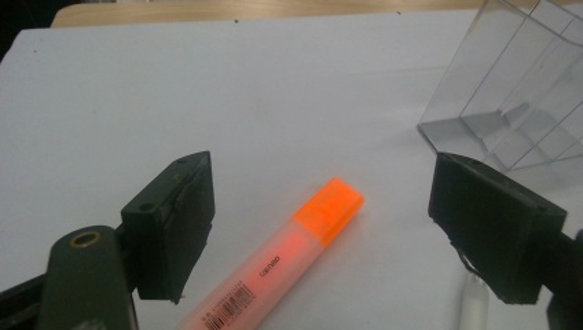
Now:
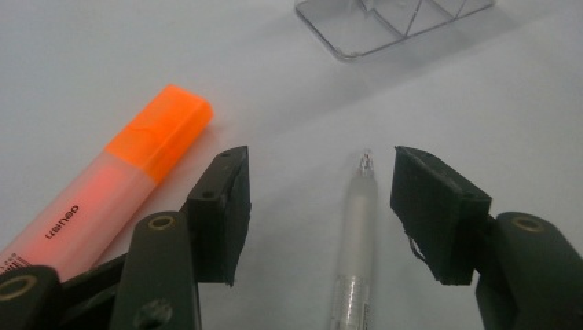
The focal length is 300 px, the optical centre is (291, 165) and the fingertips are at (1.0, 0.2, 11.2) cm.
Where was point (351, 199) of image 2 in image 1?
[466, 300]
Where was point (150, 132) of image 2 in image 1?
[324, 212]
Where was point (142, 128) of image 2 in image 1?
[318, 207]
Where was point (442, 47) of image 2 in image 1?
[540, 184]
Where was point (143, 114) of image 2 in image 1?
[318, 196]
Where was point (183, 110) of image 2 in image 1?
[346, 198]
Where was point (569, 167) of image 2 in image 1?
out of view
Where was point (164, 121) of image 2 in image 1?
[333, 205]
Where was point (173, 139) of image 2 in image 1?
[340, 219]
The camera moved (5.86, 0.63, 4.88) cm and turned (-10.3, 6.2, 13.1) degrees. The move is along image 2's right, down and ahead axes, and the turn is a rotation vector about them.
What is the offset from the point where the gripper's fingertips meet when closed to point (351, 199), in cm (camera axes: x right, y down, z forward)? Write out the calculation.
Same point in image 1: (466, 300)
Lens distortion: small
With the camera's turn undone = (466, 300) rotated by (10.3, -6.2, -13.1) degrees = (435, 200)
Parallax in x = 435 - 351 = 84 px
Pixels from centre = 435 - 291 = 144 px
Depth = (focal length × move right - pixels from centre × move ahead) / parallax = (300 × 5.86 - 144 × 4.88) / 84 = (1758 - 702.72) / 84 = 1055.28 / 84 = 12.6 cm
Right of the camera = (x - centre x) × depth / focal length = (351 - 291) × 12.6 / 300 = 2.5 cm
Down from the camera = (y - centre y) × depth / focal length = (199 - 165) × 12.6 / 300 = 1.4 cm
Offset = (right, down, depth) - fingertips = (2.5, 1.4, 12.6) - (1.0, 0.2, 11.2) = (1.5, 1.2, 1.4) cm
Between the fingers? maybe
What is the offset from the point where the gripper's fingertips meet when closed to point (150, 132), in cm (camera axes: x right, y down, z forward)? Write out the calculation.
Same point in image 1: (324, 212)
Lens distortion: small
With the camera's turn undone = (324, 212) rotated by (10.3, -6.2, -13.1) degrees = (295, 153)
Parallax in x = 295 - 150 = 145 px
Pixels from centre = 295 - 291 = 4 px
Depth = (focal length × move right - pixels from centre × move ahead) / parallax = (300 × 5.86 - 4 × 4.88) / 145 = (1758 - 19.52) / 145 = 1738.48 / 145 = 12.0 cm
Right of the camera = (x - centre x) × depth / focal length = (150 - 291) × 12.0 / 300 = -5.6 cm
Down from the camera = (y - centre y) × depth / focal length = (132 - 165) × 12.0 / 300 = -1.3 cm
Offset = (right, down, depth) - fingertips = (-5.6, -1.3, 12.0) - (1.0, 0.2, 11.2) = (-6.6, -1.5, 0.8) cm
Between the fingers? no
